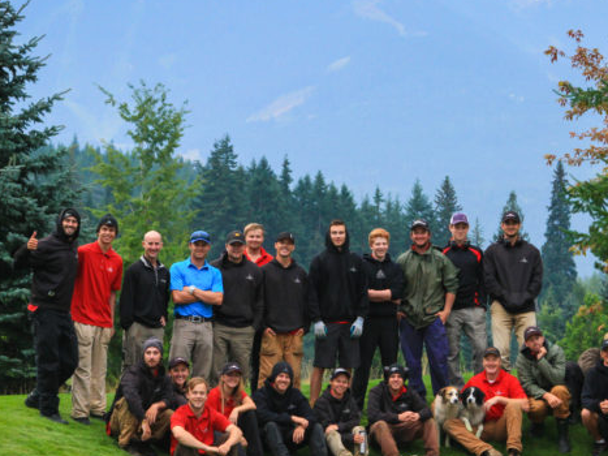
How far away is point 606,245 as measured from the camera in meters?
14.2

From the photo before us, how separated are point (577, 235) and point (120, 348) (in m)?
11.3

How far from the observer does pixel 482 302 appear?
12797 mm

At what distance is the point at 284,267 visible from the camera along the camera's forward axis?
40.0 ft

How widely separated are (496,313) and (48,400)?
6366 mm

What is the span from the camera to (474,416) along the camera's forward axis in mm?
11876

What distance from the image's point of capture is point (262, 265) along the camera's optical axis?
12675 millimetres

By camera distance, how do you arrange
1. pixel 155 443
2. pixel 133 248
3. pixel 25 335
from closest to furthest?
1. pixel 155 443
2. pixel 25 335
3. pixel 133 248

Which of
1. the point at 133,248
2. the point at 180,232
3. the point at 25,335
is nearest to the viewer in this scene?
the point at 25,335

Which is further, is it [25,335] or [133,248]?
[133,248]

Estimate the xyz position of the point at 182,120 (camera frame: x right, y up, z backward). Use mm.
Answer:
(-4872, 4346, -35039)

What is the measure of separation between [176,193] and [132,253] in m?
7.63

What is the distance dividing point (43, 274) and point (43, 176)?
39.3 feet

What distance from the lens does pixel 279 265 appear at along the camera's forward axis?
12.2 metres

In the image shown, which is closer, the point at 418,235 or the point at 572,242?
the point at 418,235

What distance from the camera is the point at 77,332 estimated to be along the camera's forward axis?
11261 mm

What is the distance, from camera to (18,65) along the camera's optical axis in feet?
70.6

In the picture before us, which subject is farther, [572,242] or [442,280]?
[572,242]

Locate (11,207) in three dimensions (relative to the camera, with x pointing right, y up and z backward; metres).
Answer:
(-6.63, 0.46, -19.98)

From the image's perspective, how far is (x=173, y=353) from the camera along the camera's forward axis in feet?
38.0

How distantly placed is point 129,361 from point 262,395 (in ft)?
5.91

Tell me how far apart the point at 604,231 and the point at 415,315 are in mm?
4154

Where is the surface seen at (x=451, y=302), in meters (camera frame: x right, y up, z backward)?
(2.14, -1.09, -12.41)
